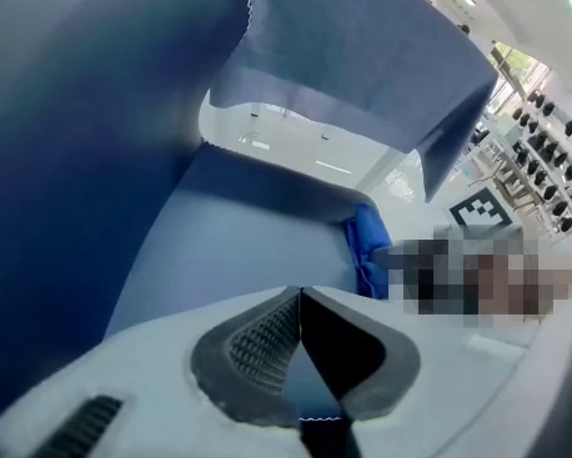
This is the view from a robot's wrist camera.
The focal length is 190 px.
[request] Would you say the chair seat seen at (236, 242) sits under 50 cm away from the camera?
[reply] yes
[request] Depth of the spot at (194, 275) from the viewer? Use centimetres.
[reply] 22 cm
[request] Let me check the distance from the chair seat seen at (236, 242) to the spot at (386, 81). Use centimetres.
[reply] 41 cm
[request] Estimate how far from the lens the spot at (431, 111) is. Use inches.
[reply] 12 in
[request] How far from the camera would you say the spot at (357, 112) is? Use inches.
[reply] 14 in
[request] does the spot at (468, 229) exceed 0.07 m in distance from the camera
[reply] yes
